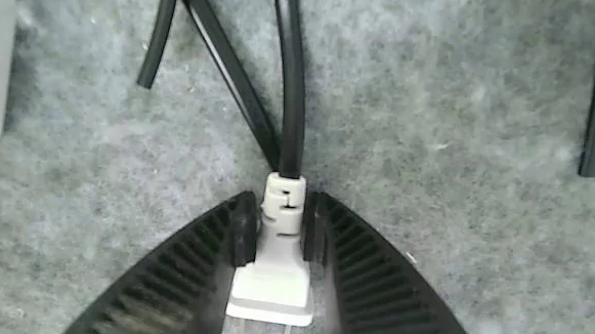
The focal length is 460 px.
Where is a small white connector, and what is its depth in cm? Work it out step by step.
Pixel: (270, 292)
Edges: (268, 321), (289, 179)
Apparent size = sqrt((289 - 268)^2 + (321 - 179)^2) = 144 px
Real size: about 4.0 cm
Distance from the camera = focal length * real size / apparent size = 460 * 4.0 / 144 = 12.8 cm
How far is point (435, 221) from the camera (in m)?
0.125
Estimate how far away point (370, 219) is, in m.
0.128
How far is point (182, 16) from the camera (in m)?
0.118
